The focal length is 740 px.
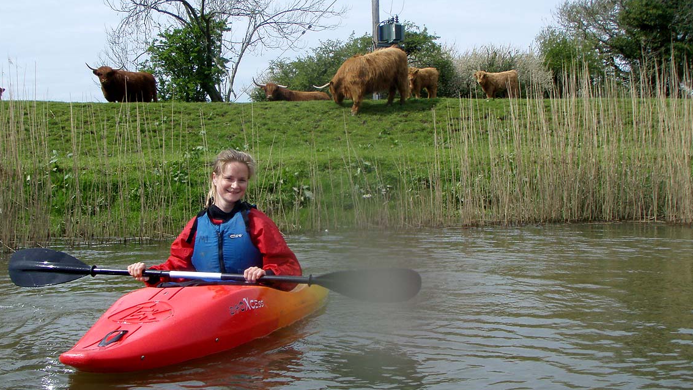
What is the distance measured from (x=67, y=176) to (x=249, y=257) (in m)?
6.10

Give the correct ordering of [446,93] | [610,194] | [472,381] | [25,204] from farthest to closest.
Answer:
[446,93]
[610,194]
[25,204]
[472,381]

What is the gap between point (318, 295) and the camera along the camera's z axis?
18.3ft

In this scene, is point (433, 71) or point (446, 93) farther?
point (446, 93)

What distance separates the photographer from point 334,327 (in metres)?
4.93

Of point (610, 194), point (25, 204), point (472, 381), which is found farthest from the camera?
point (610, 194)

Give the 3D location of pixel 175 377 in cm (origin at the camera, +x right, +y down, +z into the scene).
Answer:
(-90, 96, 388)

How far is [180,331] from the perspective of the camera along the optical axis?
407 centimetres

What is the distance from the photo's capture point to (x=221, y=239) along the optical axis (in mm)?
4915

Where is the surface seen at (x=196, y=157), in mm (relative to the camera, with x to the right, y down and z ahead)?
(-2267, -569, 11144)

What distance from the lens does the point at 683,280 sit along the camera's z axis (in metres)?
6.06

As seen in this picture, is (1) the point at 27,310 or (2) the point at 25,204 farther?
(2) the point at 25,204

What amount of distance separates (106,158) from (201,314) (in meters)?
4.77

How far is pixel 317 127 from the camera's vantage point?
15.0 meters

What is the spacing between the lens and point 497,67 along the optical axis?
2775 cm

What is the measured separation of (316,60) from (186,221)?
85.3 ft

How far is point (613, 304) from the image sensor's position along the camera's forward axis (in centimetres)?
530

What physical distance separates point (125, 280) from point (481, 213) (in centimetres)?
475

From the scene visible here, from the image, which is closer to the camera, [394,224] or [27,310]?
[27,310]

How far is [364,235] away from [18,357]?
17.5ft

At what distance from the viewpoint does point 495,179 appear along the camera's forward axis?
9516 mm

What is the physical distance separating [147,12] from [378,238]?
15.7m

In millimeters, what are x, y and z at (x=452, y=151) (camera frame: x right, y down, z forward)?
(1600, -649, 11173)
